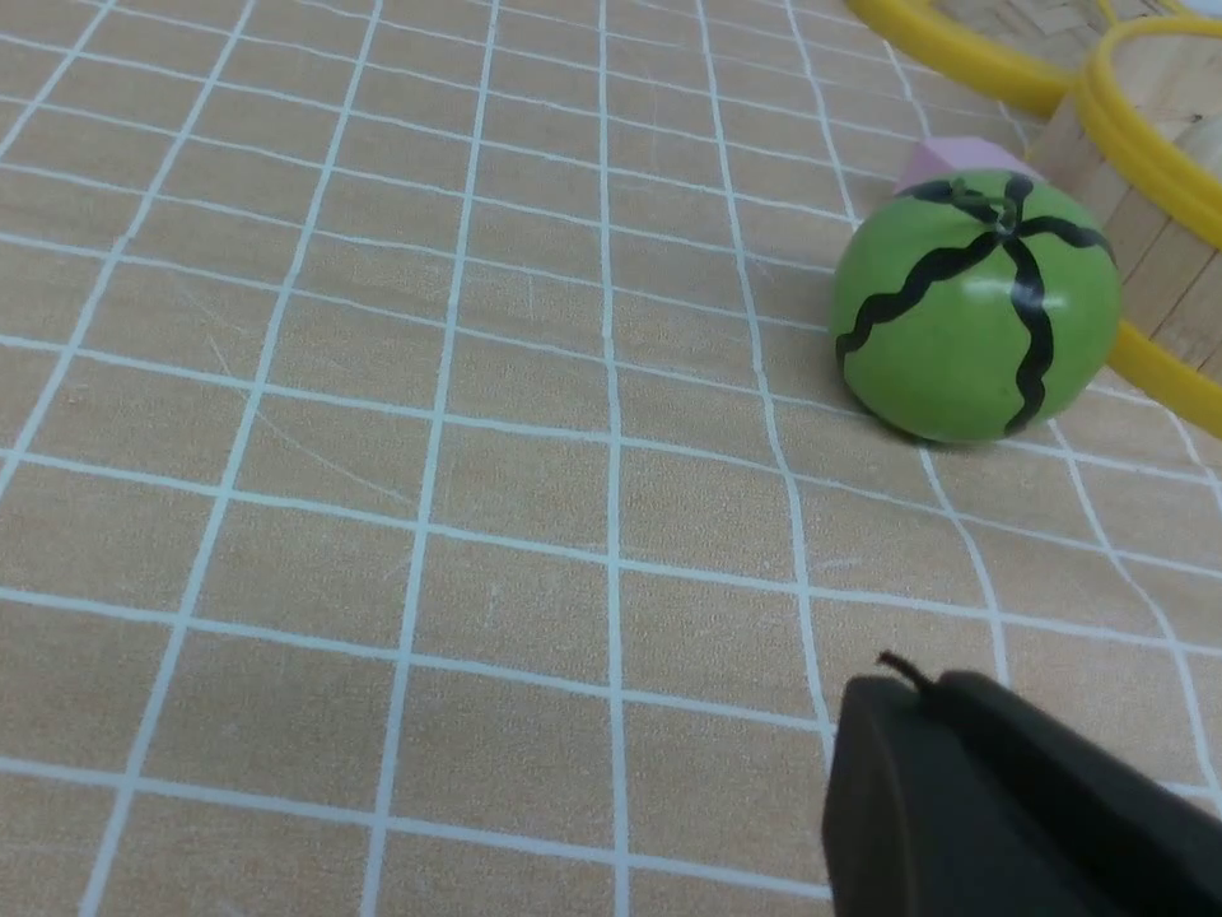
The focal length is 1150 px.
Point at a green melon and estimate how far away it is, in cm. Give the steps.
Location: (975, 311)
Opposite edges: (864, 223), (1083, 390)
Apparent size = sqrt((1083 - 864)**2 + (390 - 223)**2) = 275 px
Actual size ~ 7.2 cm
Distance from the camera = focal length * actual size / apparent size = 1150 * 7.2 / 275 = 30.1 cm
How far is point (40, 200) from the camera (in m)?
0.332
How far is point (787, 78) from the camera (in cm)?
50.3
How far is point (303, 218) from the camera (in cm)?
35.6
